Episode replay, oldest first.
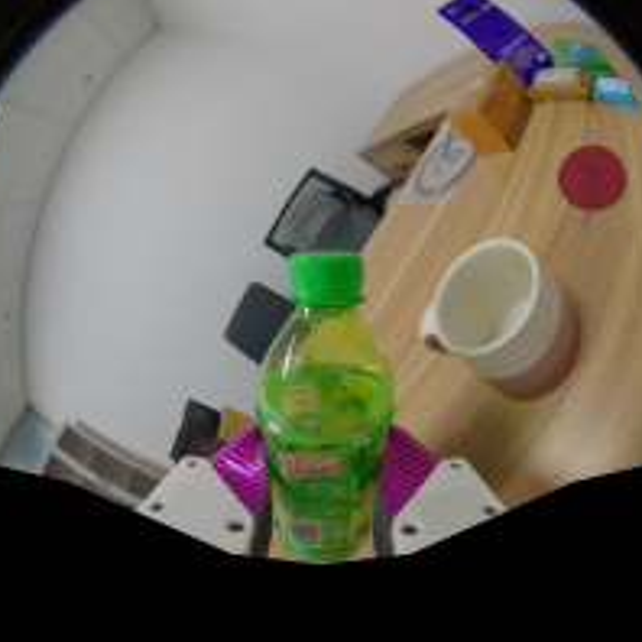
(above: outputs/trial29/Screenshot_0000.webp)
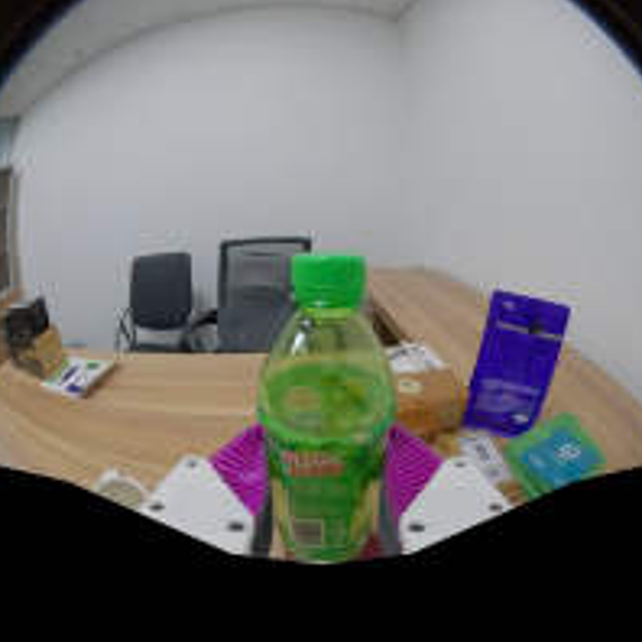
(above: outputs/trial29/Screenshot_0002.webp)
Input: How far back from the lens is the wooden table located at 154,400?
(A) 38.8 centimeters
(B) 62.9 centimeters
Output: A
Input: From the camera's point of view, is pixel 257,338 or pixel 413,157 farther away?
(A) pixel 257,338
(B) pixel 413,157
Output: B
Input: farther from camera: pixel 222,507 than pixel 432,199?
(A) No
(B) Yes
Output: A
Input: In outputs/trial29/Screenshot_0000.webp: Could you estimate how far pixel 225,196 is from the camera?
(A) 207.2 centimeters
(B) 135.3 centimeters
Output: B
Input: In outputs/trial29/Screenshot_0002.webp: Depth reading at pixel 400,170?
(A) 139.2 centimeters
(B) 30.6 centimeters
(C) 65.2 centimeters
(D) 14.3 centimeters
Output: A
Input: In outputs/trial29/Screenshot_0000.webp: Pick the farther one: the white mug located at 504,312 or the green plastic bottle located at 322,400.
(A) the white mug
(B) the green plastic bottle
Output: A
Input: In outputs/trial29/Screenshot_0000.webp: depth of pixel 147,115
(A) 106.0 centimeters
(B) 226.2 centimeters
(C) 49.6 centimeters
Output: A
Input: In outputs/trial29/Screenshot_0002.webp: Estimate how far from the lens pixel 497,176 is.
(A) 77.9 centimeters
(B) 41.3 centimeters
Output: A
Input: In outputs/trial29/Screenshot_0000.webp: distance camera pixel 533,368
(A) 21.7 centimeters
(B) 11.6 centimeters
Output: B
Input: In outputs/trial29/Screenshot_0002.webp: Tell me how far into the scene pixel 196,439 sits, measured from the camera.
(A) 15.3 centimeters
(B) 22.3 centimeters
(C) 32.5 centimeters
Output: C
